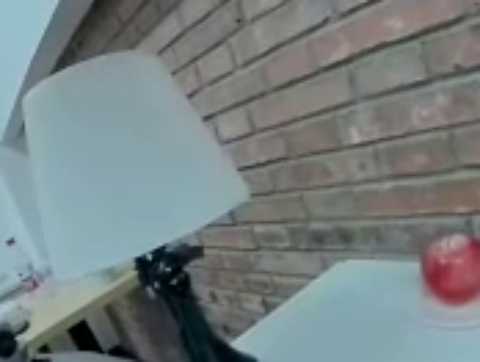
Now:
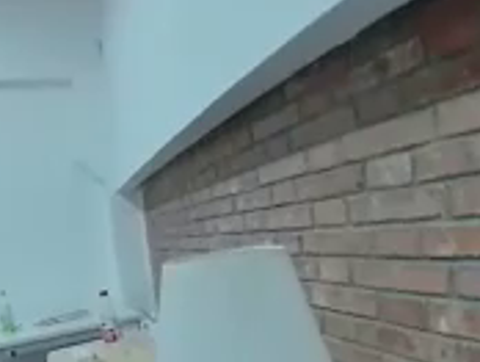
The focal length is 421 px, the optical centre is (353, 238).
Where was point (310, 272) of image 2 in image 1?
[224, 126]
